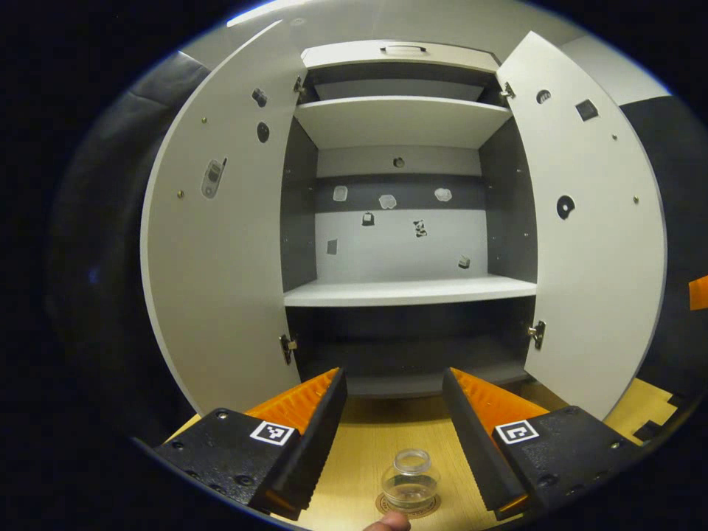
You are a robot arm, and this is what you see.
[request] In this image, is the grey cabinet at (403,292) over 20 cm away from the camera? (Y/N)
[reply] Y
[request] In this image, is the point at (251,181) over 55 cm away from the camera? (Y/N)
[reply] N
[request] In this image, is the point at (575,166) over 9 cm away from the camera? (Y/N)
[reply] Y
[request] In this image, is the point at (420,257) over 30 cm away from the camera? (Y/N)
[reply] Y
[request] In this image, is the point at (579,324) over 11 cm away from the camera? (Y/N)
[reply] Y
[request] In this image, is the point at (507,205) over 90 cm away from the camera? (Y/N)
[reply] N
